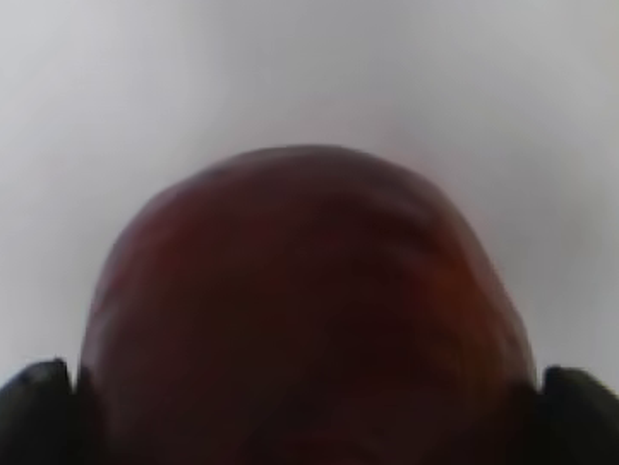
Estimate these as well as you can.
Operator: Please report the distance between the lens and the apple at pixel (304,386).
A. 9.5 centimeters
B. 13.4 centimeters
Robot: A.
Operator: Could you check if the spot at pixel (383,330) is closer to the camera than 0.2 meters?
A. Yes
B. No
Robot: A.
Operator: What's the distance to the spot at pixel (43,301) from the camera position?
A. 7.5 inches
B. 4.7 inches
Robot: A.
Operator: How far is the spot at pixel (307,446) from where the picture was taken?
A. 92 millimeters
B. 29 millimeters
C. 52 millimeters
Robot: A.
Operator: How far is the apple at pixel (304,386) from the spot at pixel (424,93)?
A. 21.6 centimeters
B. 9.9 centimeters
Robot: B.
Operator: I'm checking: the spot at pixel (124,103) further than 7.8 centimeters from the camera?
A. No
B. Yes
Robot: B.
